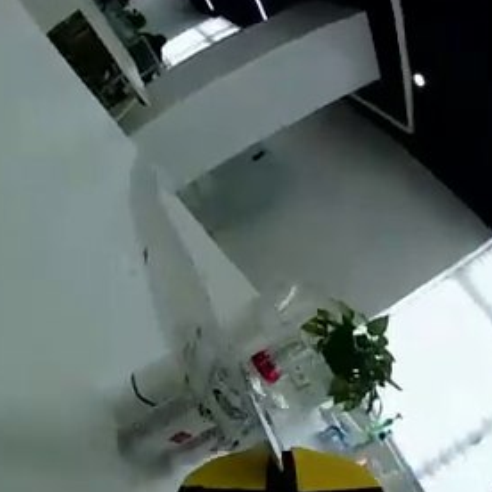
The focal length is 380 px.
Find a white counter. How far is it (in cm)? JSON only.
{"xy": [261, 81], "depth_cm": 253.4}
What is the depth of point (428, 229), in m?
2.900
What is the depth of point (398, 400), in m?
2.393
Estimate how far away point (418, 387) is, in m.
2.395
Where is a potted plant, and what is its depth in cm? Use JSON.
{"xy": [355, 355], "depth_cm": 113.3}
